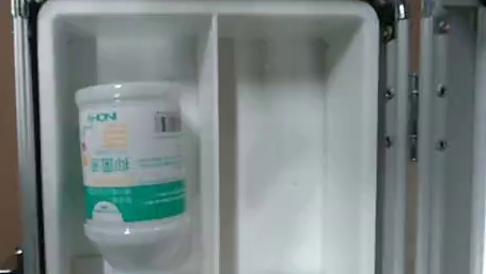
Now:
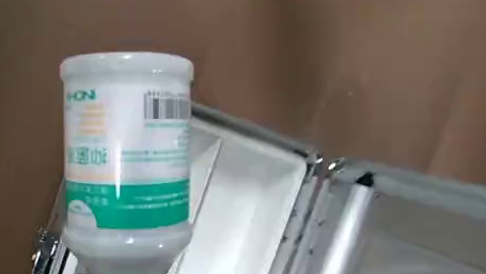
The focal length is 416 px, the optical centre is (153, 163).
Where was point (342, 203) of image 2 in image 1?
[470, 48]
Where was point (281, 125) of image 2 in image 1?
hidden
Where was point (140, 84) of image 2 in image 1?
moved
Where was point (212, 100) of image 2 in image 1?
hidden
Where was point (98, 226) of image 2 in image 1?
moved
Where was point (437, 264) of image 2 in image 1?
out of view
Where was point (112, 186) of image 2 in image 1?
moved
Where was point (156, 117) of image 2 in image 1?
moved
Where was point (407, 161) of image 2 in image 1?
out of view
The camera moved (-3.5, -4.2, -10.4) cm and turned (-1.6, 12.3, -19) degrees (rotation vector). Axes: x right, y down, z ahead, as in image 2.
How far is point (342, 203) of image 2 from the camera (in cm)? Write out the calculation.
In image 1: (470, 48)
Lens distortion: small
Corrected for the turn = (470, 48) rotated by (1.6, -12.3, 19) degrees = (368, 134)
Disparity in y = 134 - 203 = -69 px
Pixels from centre = 134 - 163 = -29 px
Depth = (focal length * move down - pixels from centre * move ahead) / disparity = (416 * (-4.2) - (-29) * (-10.4)) / (-69) = (-1747.2 - 301.6) / (-69) = -2048.8 / (-69) = 29.7 cm
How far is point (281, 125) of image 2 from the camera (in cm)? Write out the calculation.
In image 1: hidden, so can't triangulate
Estimated depth ~ 41.1 cm
